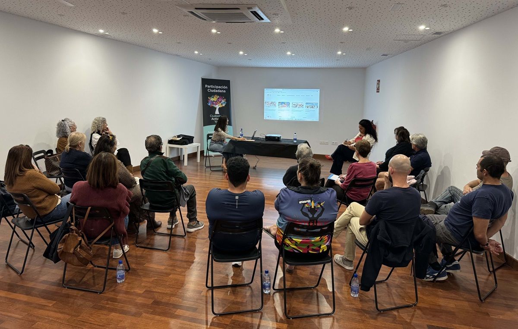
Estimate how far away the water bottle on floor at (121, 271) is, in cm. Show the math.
Endpoints: (120, 259), (120, 283)
Real size: about 22.5 cm
Size in pixels = 283 - 259 = 24 px
Focal length: about 340 px
Distance = focal length * real size / size in pixels = 340 * 22.5 / 24 = 318.8 cm
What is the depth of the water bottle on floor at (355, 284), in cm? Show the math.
Endpoints: (355, 272), (354, 297)
Real size: about 22.9 cm
Size in pixels = sqrt((355 - 354)^2 + (297 - 272)^2) = 25 px
Distance = focal length * real size / size in pixels = 340 * 22.9 / 25 = 311.4 cm
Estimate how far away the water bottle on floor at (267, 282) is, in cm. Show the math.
Endpoints: (266, 269), (266, 294)
Real size: about 22.9 cm
Size in pixels = 294 - 269 = 25 px
Distance = focal length * real size / size in pixels = 340 * 22.9 / 25 = 311.4 cm
